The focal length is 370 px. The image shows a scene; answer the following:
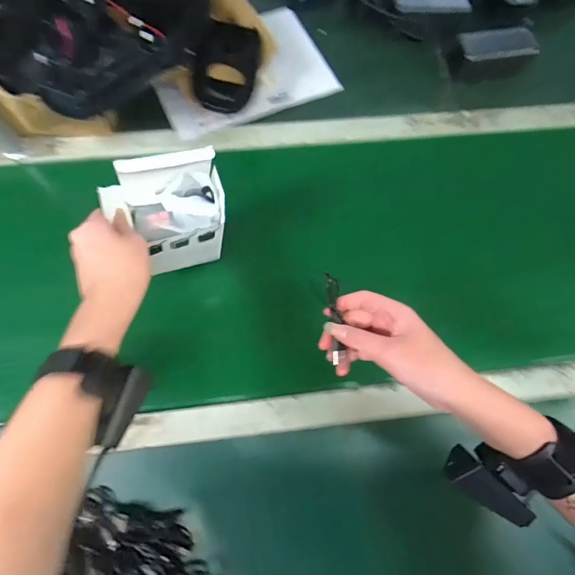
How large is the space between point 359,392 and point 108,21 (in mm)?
603

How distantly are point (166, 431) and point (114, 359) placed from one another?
7.47 inches

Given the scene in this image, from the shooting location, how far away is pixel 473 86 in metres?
0.71

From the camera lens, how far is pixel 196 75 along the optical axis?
1.776 feet

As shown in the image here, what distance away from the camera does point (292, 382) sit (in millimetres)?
586

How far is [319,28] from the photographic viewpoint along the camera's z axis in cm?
69.0

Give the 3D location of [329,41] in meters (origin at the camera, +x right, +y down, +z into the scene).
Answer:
(0.077, -0.457, 0.678)

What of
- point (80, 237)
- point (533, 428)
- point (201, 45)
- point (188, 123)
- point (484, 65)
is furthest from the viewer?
point (484, 65)

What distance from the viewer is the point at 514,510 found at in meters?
0.29

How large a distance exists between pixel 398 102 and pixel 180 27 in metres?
0.37

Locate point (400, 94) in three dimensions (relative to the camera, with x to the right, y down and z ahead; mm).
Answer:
(198, -339, 642)

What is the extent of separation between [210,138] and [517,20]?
65.9 centimetres

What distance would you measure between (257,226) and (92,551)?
0.46 metres

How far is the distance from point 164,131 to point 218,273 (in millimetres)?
254

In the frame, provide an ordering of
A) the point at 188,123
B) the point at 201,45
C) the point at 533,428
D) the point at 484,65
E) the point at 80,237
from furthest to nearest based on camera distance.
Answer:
1. the point at 484,65
2. the point at 188,123
3. the point at 201,45
4. the point at 80,237
5. the point at 533,428

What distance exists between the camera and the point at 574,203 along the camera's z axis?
0.77 m

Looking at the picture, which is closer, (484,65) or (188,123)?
(188,123)

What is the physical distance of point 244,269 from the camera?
604mm

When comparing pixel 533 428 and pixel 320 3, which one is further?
pixel 320 3

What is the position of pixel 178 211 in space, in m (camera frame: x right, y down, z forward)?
(-0.123, -0.086, 0.413)

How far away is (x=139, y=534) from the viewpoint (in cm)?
40.1

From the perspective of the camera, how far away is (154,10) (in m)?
0.50
